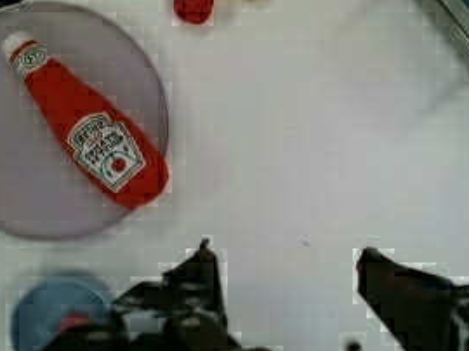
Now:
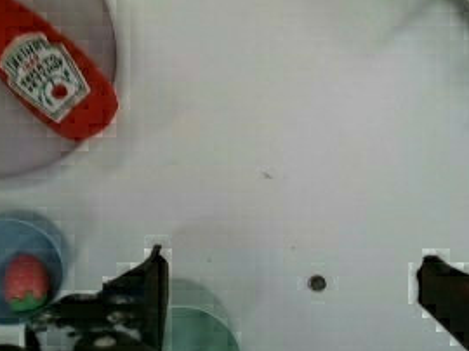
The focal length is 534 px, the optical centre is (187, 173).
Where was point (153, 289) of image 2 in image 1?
on the gripper
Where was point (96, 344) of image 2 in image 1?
on the gripper
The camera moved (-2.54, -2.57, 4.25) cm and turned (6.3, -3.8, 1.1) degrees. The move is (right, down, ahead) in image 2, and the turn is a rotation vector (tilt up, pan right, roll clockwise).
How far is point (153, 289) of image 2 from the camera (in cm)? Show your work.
In image 1: it moves with the camera, so can't triangulate
Depth ~ 12.9 cm
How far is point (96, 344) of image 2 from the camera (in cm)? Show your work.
In image 1: it moves with the camera, so can't triangulate
Depth ~ 10.1 cm
